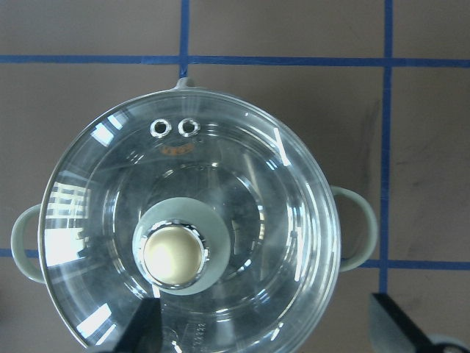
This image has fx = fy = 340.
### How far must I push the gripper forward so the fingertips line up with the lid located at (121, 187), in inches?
6.7 inches

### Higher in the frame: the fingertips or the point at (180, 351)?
the fingertips

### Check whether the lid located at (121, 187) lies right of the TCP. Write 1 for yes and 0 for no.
0

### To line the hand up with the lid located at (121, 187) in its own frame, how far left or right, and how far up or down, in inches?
4.8 inches left, then 1.3 inches up

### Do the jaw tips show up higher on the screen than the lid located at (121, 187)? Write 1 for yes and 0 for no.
0

